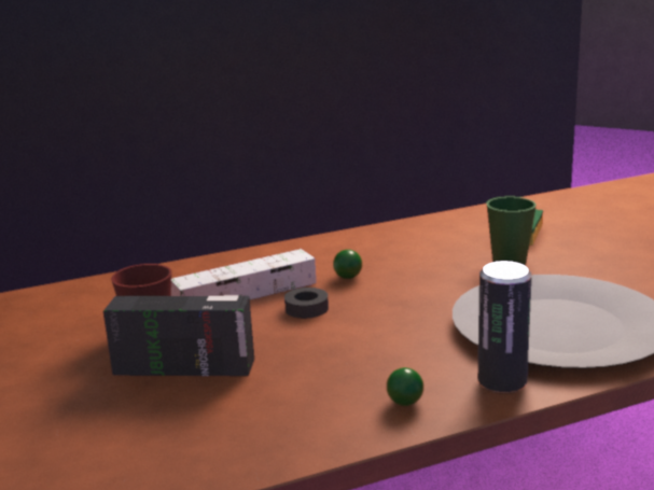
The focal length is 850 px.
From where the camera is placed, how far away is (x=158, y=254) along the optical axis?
167.7cm

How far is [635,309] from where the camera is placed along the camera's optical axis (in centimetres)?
106.3

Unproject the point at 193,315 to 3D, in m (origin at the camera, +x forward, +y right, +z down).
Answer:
(0.950, -0.149, 0.078)

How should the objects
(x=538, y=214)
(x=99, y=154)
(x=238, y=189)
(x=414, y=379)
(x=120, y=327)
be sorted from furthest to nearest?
(x=238, y=189) → (x=99, y=154) → (x=538, y=214) → (x=120, y=327) → (x=414, y=379)

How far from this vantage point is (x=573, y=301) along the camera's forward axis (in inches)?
43.76

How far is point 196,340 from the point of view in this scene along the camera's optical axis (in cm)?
96.1

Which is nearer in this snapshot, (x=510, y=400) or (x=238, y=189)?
(x=510, y=400)

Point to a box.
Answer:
(180, 335)

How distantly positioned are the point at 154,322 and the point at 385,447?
30.2 cm

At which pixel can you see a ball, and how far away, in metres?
(404,387), 0.876 metres

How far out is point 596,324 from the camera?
104.5 centimetres

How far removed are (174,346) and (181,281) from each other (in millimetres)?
190

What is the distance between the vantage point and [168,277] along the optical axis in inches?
41.24

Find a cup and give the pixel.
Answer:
[510, 228]

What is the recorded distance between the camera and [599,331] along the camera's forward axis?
1028 mm

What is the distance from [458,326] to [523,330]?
152mm

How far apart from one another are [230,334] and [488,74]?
110.0cm

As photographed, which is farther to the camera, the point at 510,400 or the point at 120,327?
the point at 120,327

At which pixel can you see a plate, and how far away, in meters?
(581, 322), 1.052 meters

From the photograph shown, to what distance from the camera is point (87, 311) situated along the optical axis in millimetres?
1160

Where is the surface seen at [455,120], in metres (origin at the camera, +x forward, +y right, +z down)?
(1.843, 0.276, -0.269)
